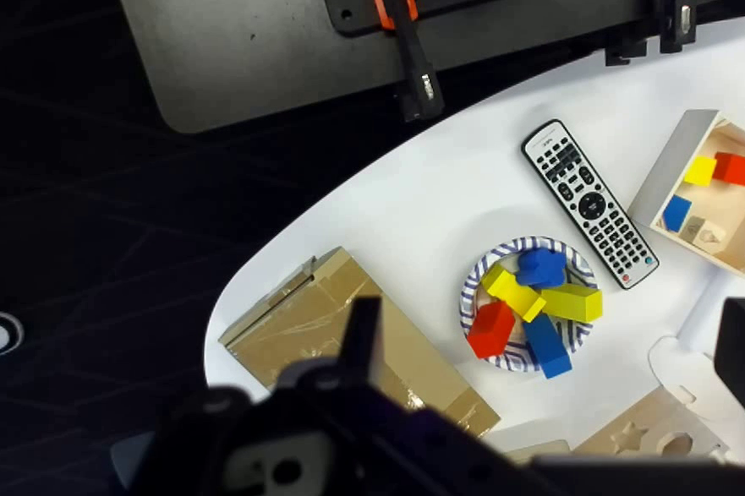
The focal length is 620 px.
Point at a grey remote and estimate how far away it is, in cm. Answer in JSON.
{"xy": [563, 166], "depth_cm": 64.4}
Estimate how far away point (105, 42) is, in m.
1.289
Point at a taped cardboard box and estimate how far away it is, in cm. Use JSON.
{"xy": [288, 331], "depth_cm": 61.3}
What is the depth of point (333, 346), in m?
0.621
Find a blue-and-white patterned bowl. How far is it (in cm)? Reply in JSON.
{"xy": [517, 361], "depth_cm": 67.7}
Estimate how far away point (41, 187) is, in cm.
134.5
